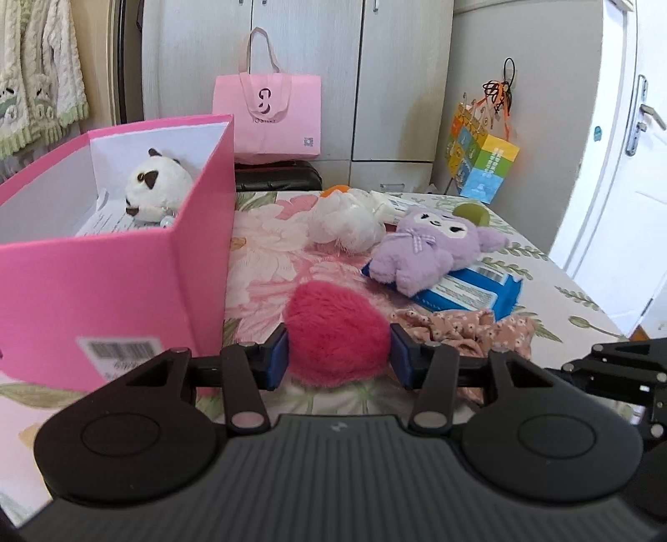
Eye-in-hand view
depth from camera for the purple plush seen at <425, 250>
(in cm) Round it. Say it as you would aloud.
twenty-two centimetres
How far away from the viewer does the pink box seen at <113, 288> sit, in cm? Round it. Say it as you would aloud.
ten centimetres
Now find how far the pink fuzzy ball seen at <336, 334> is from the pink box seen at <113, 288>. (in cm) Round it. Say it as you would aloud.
ten centimetres
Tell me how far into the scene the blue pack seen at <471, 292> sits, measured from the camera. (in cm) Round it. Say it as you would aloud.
twenty-three centimetres
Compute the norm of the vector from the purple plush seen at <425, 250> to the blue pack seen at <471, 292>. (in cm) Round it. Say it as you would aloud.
five centimetres
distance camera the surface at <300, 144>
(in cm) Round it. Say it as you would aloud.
eighty-three centimetres
